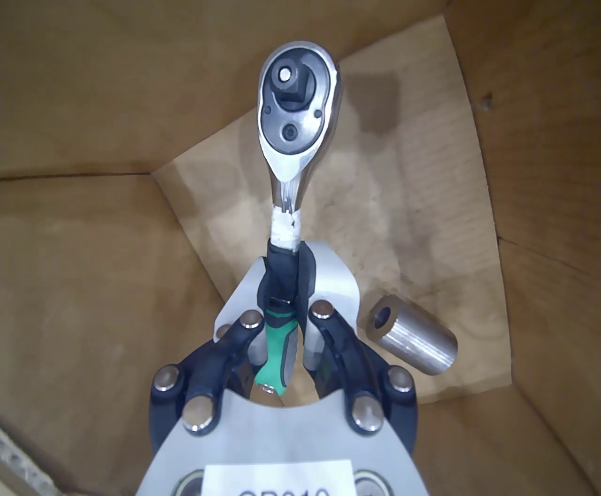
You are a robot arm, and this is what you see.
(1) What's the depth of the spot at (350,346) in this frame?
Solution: It's about 7.7 cm away.
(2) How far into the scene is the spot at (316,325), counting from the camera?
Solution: Estimated at 8.5 cm.
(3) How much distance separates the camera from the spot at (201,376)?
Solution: Roughly 6.8 cm from the viewpoint.
